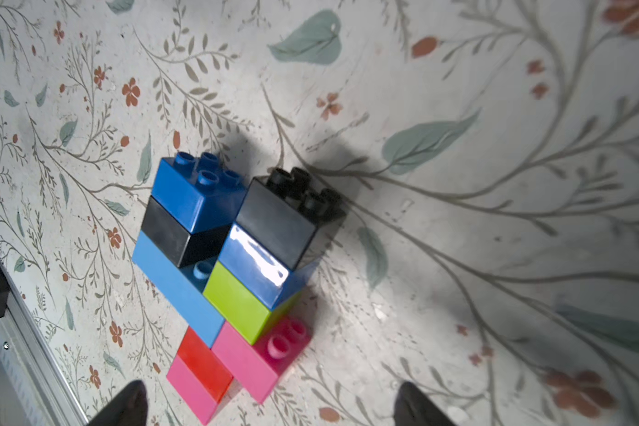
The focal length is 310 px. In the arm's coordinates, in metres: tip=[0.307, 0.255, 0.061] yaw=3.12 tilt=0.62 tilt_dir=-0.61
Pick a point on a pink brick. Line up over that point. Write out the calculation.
Pink brick: at (257, 364)
Going straight down, the gripper lands at: (335, 326)
Error right in the picture: about -0.023 m
Error up in the picture: about -0.009 m
Picture right, in the arm's axes = (cos(yaw), sin(yaw)) = (cos(3.12), sin(3.12)) = (-1.000, 0.022)
Picture up, in the arm's axes = (-sin(yaw), cos(yaw)) = (-0.022, -1.000)
Move = error right * picture right + error up * picture up = -0.023 * (-1.000, 0.022) + (-0.009) * (-0.022, -1.000) = (0.023, 0.008) m
Target = tip + move = (0.307, 0.255) + (0.023, 0.008) = (0.330, 0.263) m
Length of the move = sqrt(0.023^2 + 0.008^2) = 0.024 m
Lined up before moving (within 0.02 m)? 0.024 >= 0.02, so no
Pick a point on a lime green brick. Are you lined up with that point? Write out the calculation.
Lime green brick: at (248, 315)
Going straight down, the gripper lands at: (335, 326)
Error right in the picture: about -0.027 m
Error up in the picture: about 0.010 m
Picture right, in the arm's axes = (cos(yaw), sin(yaw)) = (cos(3.12), sin(3.12)) = (-1.000, 0.022)
Picture up, in the arm's axes = (-sin(yaw), cos(yaw)) = (-0.022, -1.000)
Move = error right * picture right + error up * picture up = -0.027 * (-1.000, 0.022) + 0.010 * (-0.022, -1.000) = (0.027, -0.011) m
Target = tip + move = (0.307, 0.255) + (0.027, -0.011) = (0.334, 0.244) m
Length of the move = sqrt(0.027^2 + (-0.011)^2) = 0.029 m
Lined up (within 0.02 m)? 0.029 >= 0.02, so no
